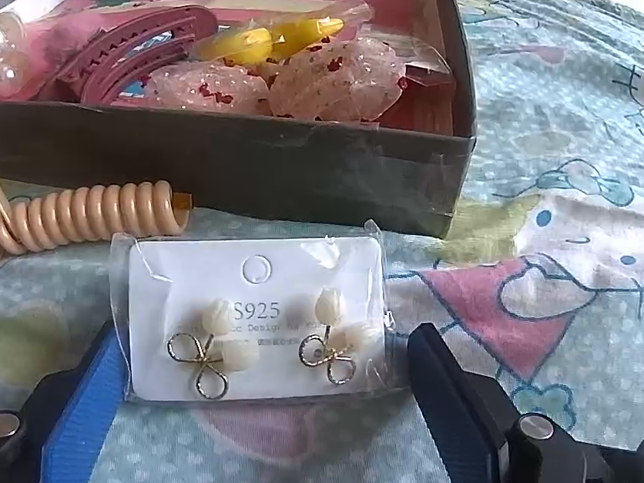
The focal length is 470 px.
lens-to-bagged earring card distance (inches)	4.2
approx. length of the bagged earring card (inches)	2.6
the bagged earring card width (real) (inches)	1.5
